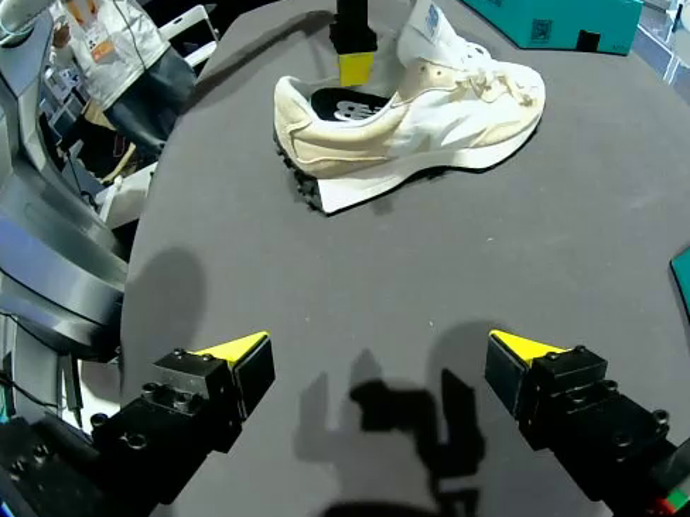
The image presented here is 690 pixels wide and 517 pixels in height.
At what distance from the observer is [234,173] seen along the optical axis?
0.339 m

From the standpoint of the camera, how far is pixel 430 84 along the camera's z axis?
193 mm

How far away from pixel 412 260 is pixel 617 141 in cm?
30.8

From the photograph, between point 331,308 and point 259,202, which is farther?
point 259,202

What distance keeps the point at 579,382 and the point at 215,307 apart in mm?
281

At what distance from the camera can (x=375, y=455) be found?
0.186 metres

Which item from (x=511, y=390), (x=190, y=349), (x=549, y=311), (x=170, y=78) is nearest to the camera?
(x=511, y=390)

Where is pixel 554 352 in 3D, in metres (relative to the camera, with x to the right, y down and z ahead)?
(0.063, 0.031, 0.072)

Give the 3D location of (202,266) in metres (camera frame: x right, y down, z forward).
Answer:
(-0.150, 0.011, 0.292)

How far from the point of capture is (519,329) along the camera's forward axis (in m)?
0.197

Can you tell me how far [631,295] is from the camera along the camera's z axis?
0.565ft

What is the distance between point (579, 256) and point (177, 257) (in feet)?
1.337

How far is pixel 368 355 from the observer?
220 mm

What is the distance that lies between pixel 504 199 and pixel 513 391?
0.692 feet

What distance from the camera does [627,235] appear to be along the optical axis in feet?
0.632

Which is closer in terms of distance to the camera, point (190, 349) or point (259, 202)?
point (190, 349)

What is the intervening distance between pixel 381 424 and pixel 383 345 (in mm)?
62

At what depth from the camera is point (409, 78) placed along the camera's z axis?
0.188m

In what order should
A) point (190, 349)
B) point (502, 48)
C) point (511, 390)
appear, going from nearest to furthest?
point (511, 390) → point (190, 349) → point (502, 48)

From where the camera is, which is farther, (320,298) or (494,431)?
(320,298)

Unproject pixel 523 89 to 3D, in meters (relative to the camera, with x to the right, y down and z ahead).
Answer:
(0.171, -0.163, 0.219)

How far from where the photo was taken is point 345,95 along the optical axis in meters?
0.236

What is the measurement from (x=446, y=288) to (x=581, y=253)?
0.430ft
